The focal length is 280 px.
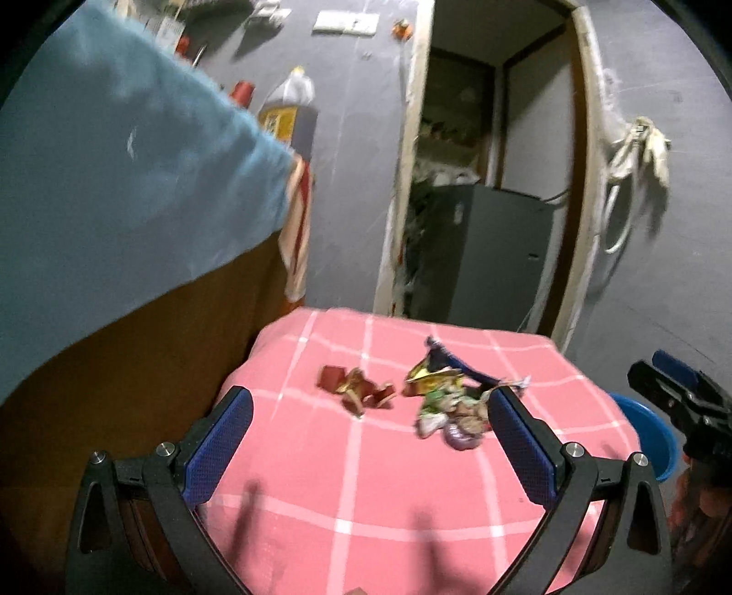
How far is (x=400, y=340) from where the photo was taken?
38.6cm

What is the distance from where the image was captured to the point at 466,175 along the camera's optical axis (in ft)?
6.02

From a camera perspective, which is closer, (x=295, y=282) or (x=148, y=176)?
(x=148, y=176)

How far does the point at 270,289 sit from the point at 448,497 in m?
0.35

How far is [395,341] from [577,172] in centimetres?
102.6

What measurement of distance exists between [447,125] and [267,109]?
1737 millimetres

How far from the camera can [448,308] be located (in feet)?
3.98

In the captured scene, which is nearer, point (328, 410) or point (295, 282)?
point (328, 410)

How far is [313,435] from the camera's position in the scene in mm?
193

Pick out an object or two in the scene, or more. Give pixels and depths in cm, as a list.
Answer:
- small red wrapper (355,389): 23.3 cm

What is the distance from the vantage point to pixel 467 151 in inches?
69.40

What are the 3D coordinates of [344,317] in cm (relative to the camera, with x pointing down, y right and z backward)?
(1.3, -3.4, -40.9)

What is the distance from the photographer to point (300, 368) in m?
0.26

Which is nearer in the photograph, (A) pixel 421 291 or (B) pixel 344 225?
(B) pixel 344 225

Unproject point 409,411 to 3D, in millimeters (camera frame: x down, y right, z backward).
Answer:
(96, 39, -250)

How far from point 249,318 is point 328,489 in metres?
0.23

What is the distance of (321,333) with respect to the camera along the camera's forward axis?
1.105ft

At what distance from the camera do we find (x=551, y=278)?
1039 millimetres
